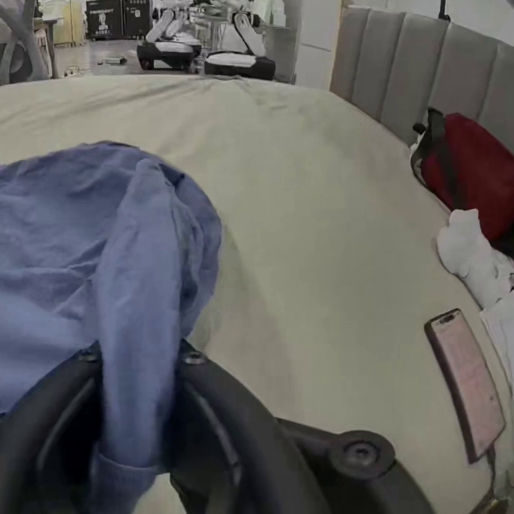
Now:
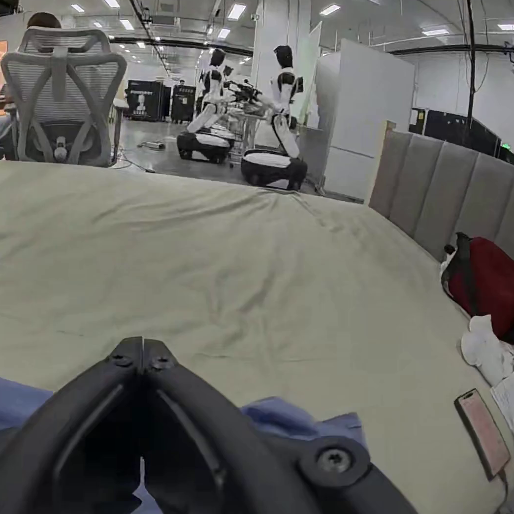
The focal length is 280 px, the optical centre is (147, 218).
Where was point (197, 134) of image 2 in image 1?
[156, 42]
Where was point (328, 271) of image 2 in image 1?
[248, 145]
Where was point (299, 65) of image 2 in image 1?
out of view
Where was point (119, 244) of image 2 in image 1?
[3, 144]
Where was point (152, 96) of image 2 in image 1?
[113, 13]
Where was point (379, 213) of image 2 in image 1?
[338, 96]
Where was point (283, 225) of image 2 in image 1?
[207, 104]
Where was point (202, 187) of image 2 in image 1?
[125, 81]
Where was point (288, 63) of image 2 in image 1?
out of view
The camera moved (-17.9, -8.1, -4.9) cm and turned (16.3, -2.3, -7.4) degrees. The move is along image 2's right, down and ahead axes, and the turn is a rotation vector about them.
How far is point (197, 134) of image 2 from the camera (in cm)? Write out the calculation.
Match in image 1: (156, 42)
Lens distortion: too large to triangulate
Estimated depth ~ 361.6 cm
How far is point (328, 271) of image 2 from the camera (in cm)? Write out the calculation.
Match in image 1: (248, 145)
Lens distortion: too large to triangulate
Estimated depth ~ 49.5 cm
